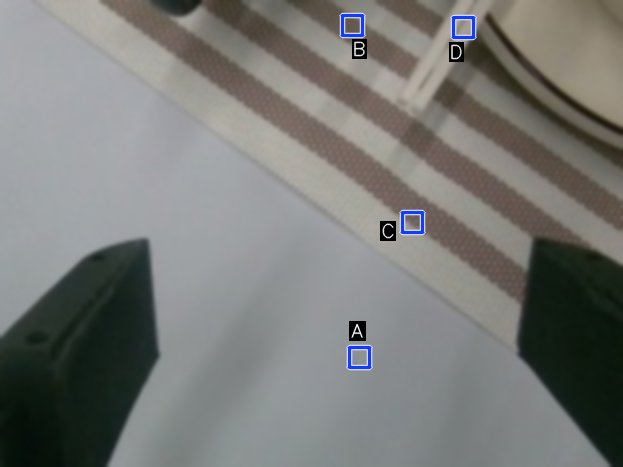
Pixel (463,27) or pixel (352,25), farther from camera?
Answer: Pixel (352,25).
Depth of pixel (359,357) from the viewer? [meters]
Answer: About 0.164 m.
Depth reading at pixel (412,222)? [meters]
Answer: About 0.179 m.
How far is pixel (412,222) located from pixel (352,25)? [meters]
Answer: About 0.080 m.
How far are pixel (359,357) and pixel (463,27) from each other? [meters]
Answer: About 0.106 m.
